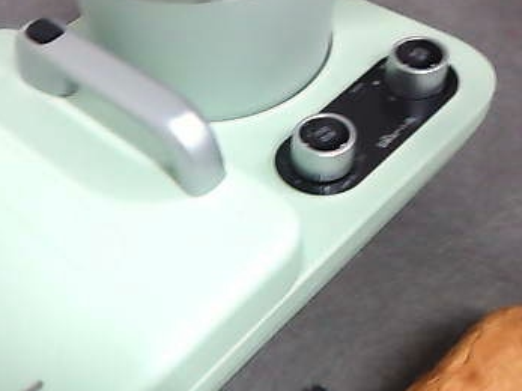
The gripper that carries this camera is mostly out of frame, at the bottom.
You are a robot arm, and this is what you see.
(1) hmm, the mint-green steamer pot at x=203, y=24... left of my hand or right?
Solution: right
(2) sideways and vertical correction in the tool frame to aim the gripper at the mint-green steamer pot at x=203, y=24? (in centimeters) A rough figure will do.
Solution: 2 centimeters right / 6 centimeters up
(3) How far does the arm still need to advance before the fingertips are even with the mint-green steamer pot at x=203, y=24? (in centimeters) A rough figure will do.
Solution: 26 centimeters
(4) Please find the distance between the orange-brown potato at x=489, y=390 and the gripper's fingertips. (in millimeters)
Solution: 230 millimeters
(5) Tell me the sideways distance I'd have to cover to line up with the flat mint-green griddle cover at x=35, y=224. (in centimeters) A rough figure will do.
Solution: 7 centimeters left
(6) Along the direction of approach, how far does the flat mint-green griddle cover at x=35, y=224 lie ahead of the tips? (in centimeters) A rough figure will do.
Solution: 20 centimeters
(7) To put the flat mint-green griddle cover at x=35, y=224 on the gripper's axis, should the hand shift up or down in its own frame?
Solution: down
